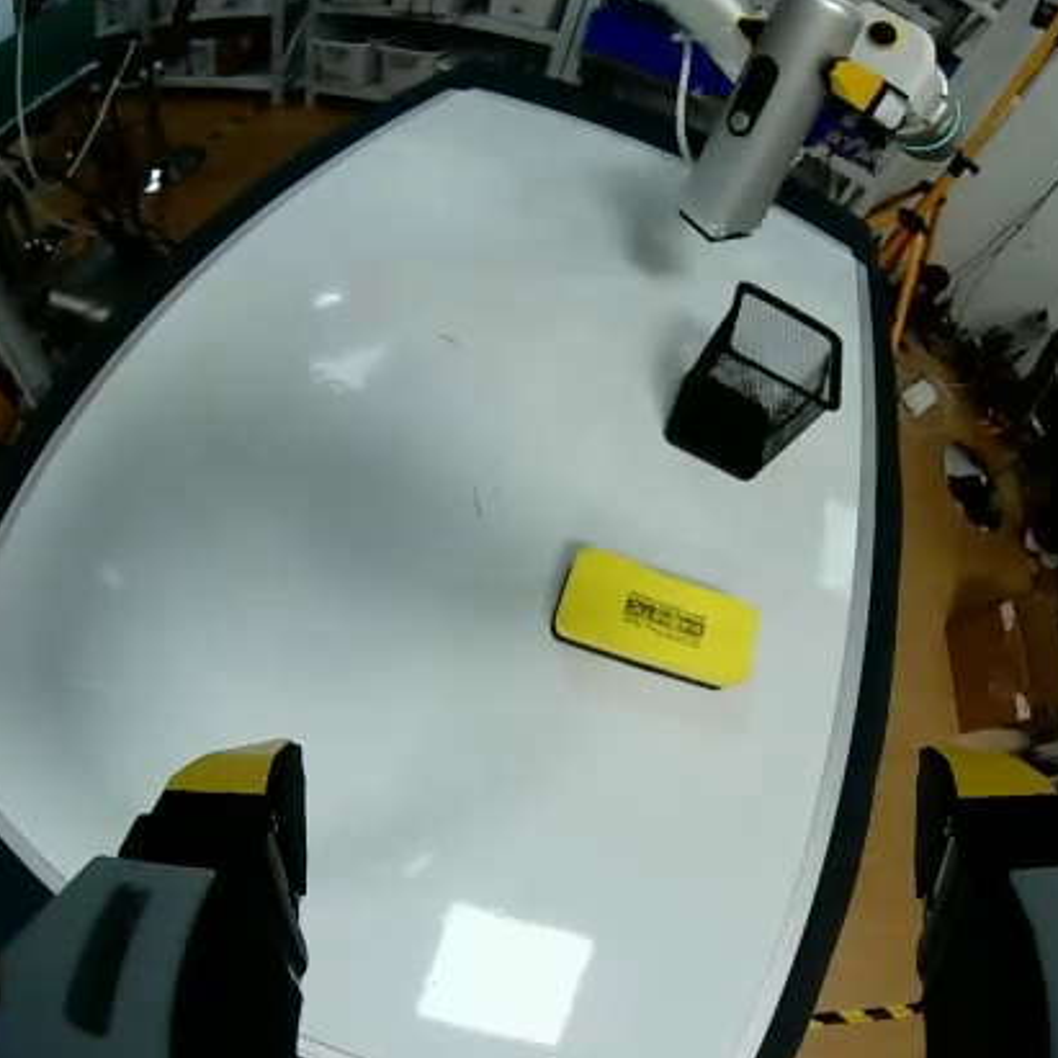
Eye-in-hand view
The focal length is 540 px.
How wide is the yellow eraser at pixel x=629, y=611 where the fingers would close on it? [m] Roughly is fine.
0.05
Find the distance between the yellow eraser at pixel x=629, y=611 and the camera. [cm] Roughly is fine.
28
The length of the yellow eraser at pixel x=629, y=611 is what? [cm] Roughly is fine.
11
